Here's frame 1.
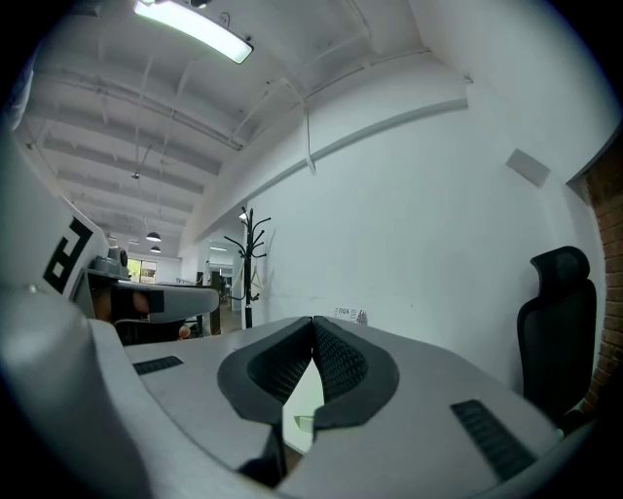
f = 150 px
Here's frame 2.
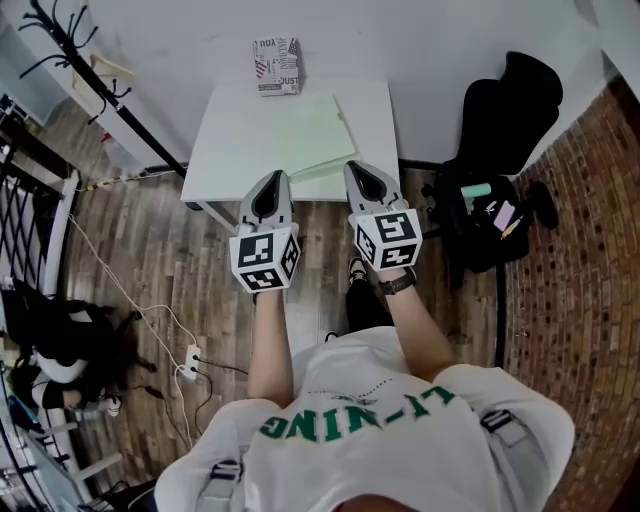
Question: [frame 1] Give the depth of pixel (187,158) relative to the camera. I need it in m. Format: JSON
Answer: {"answer_m": 2.39}

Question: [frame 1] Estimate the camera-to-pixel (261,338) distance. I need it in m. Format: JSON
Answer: {"answer_m": 0.08}

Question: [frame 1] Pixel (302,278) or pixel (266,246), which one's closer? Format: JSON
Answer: {"answer": "pixel (302,278)"}

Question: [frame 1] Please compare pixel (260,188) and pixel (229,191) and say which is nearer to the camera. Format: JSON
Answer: {"answer": "pixel (260,188)"}

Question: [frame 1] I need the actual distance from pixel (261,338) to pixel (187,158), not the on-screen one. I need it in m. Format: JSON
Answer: {"answer_m": 4.08}

